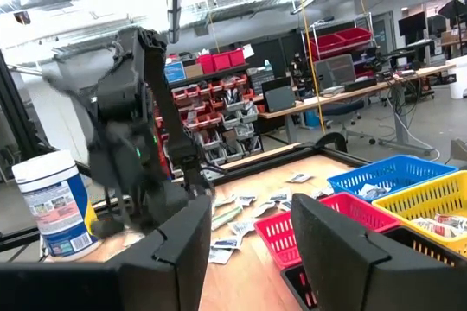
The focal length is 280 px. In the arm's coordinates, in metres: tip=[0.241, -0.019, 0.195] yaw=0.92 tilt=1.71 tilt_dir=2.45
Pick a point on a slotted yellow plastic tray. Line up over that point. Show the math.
Slotted yellow plastic tray: pixel (461, 193)
Going straight down, the gripper lands: below the image
Offset right in the image ≈ 0.289 m
Offset up in the image ≈ 0.267 m
Image right, in the arm's axes = (cos(yaw), sin(yaw)) = (cos(0.92), sin(0.92)) = (0.606, 0.796)
Image up, in the arm's axes = (-sin(yaw), cos(yaw)) = (-0.796, 0.606)
Move = offset right × image right + offset up × image up = 0.289 × (0.606, 0.796) + 0.267 × (-0.796, 0.606) = (-0.037, 0.392) m
Target = tip + move = (0.241, -0.019) + (-0.037, 0.392) = (0.204, 0.373) m
Length of the move = √((-0.037)² + 0.392²) = 0.394 m
Already lined up (within 0.02 m)? 0.394 ≥ 0.02, so no
